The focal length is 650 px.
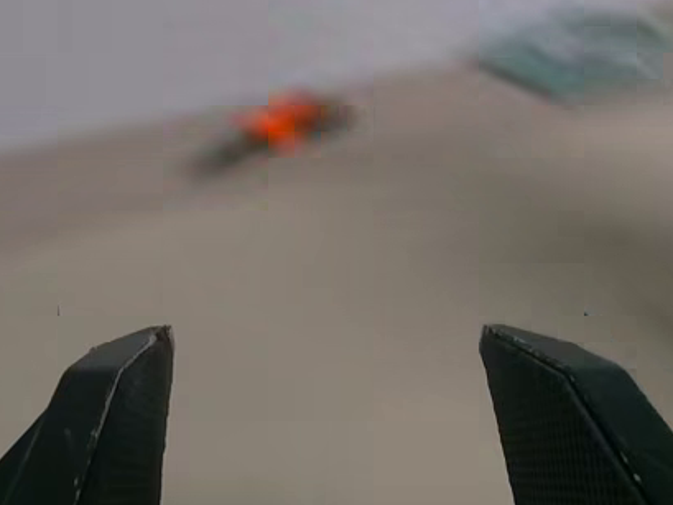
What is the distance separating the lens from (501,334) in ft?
0.328

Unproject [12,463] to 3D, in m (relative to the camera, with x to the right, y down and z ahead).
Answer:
(-0.033, 0.022, 0.063)

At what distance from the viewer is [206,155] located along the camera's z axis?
0.520 metres

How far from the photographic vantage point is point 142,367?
0.081 meters

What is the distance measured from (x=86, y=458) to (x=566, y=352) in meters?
0.060

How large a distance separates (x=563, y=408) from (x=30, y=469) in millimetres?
60

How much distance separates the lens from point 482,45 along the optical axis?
0.654 meters

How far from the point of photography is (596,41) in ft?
2.042

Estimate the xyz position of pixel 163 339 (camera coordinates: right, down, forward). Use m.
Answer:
(-0.025, 0.013, 0.093)

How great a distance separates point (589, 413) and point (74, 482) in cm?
5.5

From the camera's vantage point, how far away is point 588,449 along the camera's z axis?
72 millimetres

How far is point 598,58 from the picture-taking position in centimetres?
59.8

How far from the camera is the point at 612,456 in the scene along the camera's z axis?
0.068 m

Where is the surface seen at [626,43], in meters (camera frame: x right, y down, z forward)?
(0.255, -0.185, 0.614)

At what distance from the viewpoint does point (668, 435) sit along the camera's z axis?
0.070 metres
